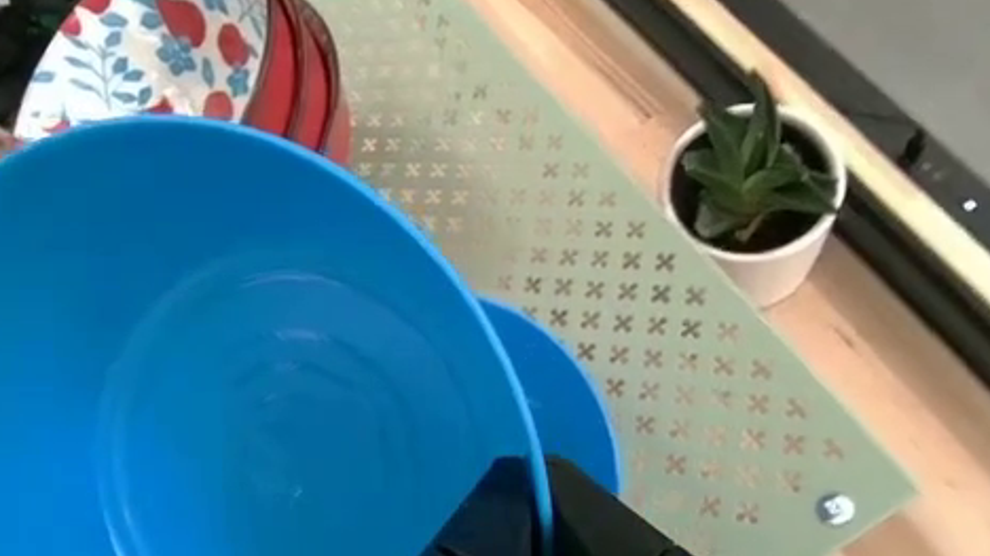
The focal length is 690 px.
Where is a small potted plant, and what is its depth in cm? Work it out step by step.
Position in the image: (752, 184)
Endpoints: (688, 132), (821, 243)
Size in pixels = sqrt((821 - 688)**2 + (243 - 132)**2) = 173 px
True size ~ 7.6 cm
Depth = focal length * true size / size in pixels = 690 * 7.6 / 173 = 30.3 cm
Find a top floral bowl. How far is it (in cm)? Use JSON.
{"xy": [155, 49], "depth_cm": 26.2}
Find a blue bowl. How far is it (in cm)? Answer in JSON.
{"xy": [174, 400], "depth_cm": 14.6}
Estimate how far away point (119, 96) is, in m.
0.265
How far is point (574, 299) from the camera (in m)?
0.244
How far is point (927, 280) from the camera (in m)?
0.320
